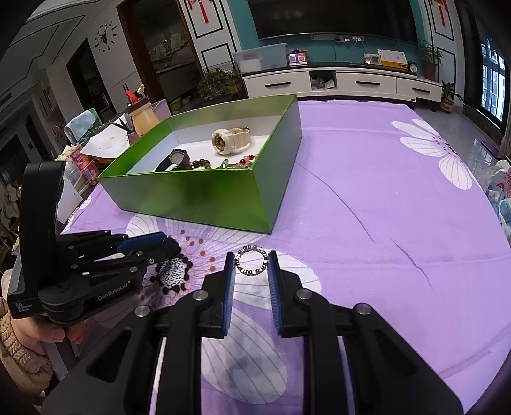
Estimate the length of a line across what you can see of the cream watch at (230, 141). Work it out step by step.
Physical size ≈ 6.4 cm
Edge pixels: (211, 142), (250, 140)
Size in pixels = sqrt((250 - 211)^2 + (142 - 140)^2) = 39 px
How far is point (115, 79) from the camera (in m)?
1.884
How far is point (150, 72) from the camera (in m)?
1.968
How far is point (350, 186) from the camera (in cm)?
20.2
